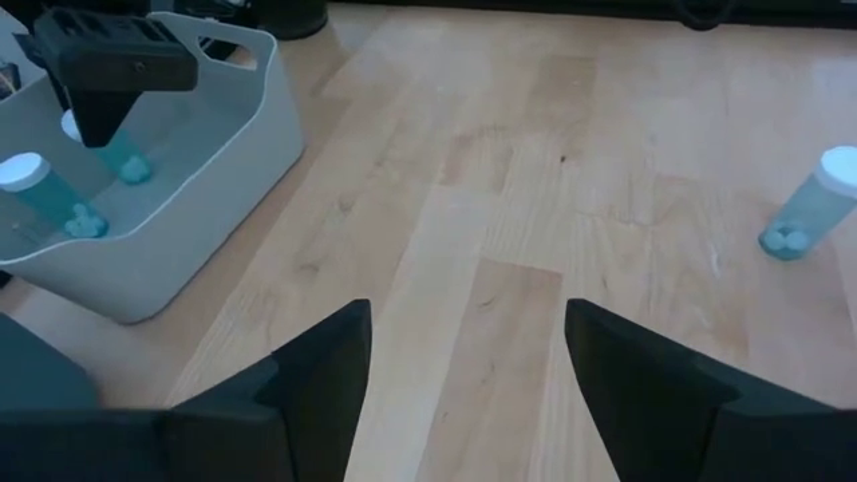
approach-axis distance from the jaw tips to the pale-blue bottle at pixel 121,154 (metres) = 0.219
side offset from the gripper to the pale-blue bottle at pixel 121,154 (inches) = 9.3 to the left
